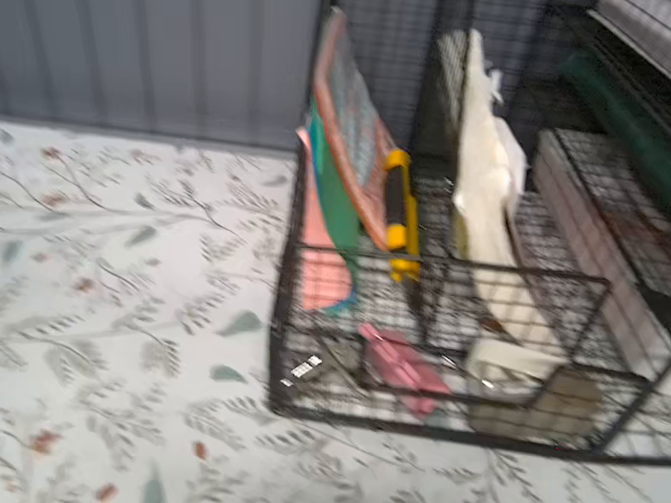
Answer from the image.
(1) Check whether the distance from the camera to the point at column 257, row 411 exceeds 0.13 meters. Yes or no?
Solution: yes
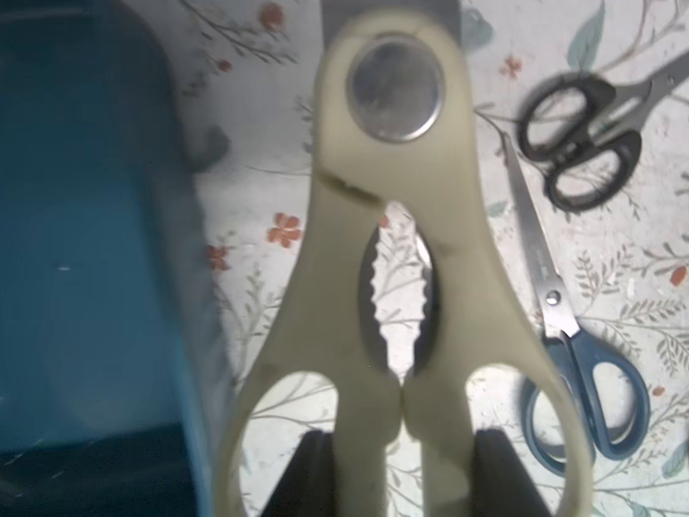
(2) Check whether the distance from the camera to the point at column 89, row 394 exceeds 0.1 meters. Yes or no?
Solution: yes
